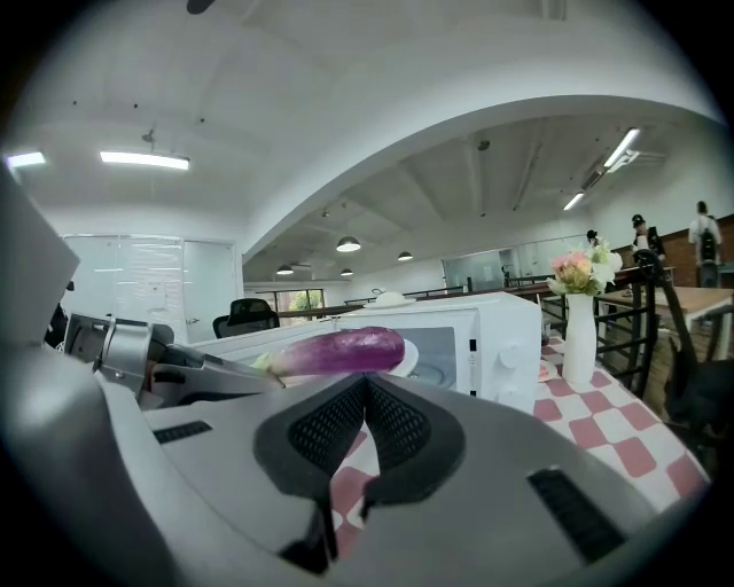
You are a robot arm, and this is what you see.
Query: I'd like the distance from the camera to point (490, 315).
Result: around 0.242 meters
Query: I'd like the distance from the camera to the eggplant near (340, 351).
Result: around 0.134 meters
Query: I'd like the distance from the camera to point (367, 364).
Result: around 0.132 meters
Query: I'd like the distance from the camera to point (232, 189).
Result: around 2.318 meters
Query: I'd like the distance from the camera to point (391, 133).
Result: around 1.063 meters
